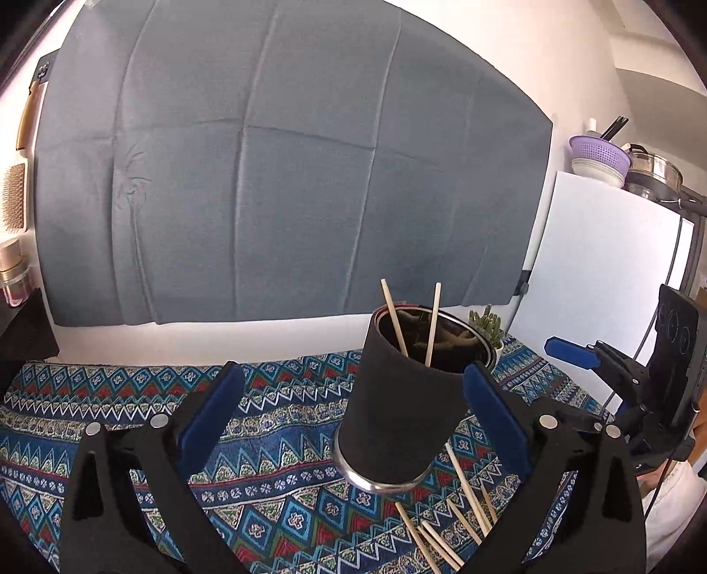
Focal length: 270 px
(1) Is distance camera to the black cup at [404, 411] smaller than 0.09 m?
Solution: No.
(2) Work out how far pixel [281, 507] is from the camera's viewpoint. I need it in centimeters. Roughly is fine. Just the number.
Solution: 18
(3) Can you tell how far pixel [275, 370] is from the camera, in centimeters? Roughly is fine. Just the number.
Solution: 35
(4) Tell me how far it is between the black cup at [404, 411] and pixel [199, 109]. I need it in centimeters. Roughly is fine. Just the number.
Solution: 42
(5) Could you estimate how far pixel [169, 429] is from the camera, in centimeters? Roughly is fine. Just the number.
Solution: 6
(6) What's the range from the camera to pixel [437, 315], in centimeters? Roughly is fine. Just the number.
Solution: 25
